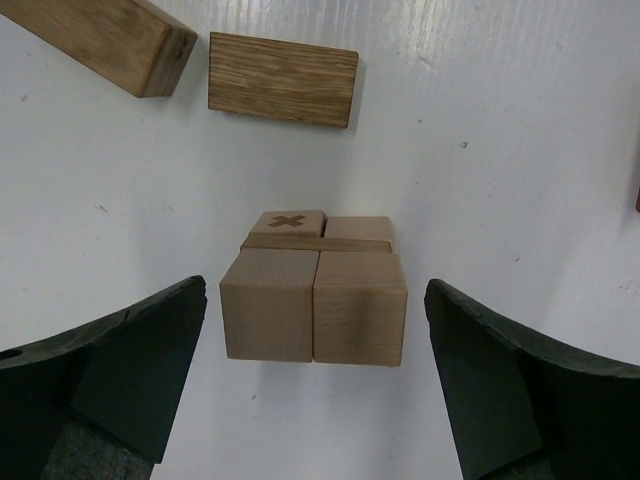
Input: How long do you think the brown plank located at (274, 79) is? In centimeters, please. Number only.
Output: 5.8
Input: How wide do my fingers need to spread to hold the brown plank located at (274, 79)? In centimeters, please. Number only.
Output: 2.9
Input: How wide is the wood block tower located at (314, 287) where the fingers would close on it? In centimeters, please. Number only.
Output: 5.8
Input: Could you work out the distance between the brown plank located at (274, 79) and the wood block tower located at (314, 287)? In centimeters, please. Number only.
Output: 8.8
